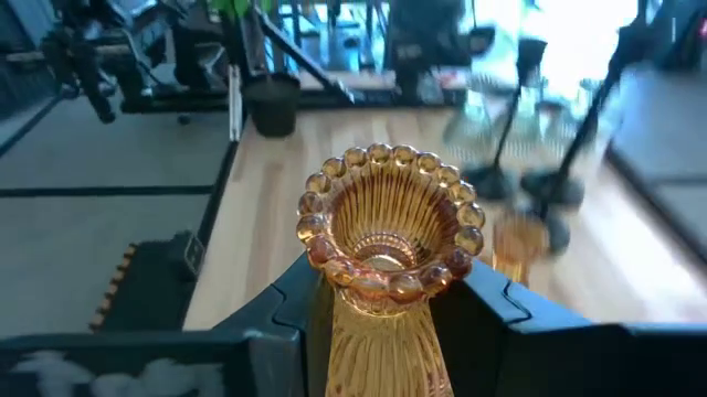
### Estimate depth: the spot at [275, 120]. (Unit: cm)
69.9 centimeters

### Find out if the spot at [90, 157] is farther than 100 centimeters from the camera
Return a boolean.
true

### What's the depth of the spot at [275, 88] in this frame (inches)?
27.2 inches

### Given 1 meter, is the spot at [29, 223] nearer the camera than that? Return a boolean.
false

